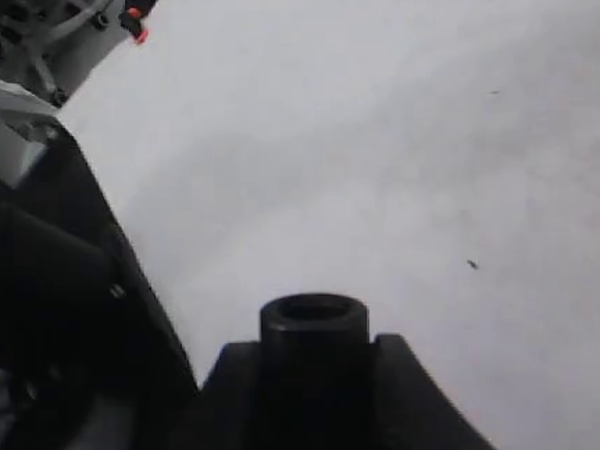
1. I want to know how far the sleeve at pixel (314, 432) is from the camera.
4.2 inches
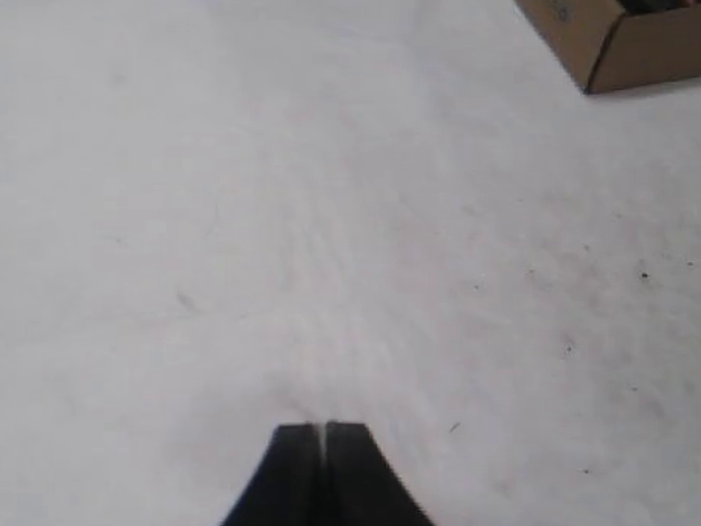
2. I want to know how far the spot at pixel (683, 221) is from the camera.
14.7 inches
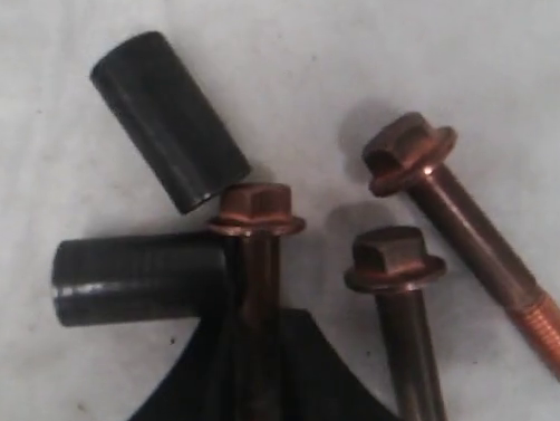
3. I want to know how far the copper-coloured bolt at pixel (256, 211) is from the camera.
4.0 inches
